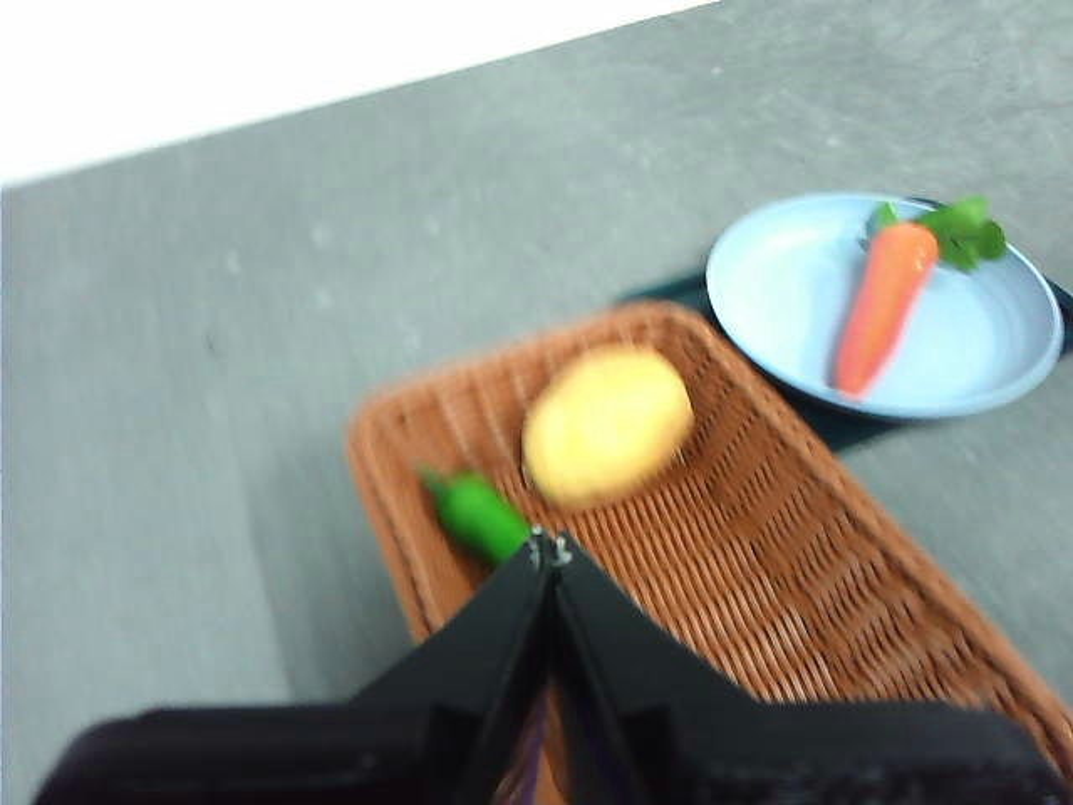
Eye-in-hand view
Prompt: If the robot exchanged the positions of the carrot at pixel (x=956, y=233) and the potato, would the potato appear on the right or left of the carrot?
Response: right

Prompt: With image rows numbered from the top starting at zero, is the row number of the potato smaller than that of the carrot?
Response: no

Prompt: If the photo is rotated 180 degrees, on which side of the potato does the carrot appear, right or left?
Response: left

